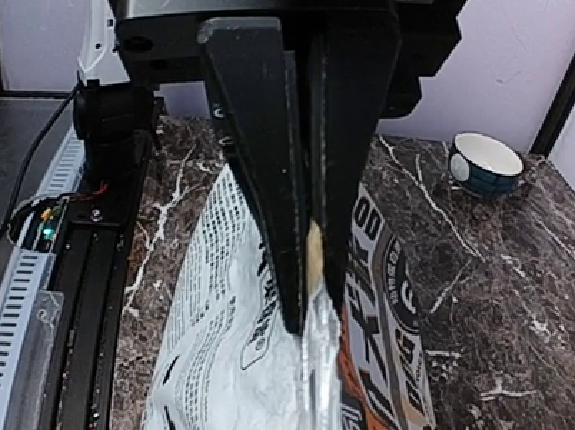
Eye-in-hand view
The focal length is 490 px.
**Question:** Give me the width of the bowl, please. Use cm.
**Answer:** 10.9 cm

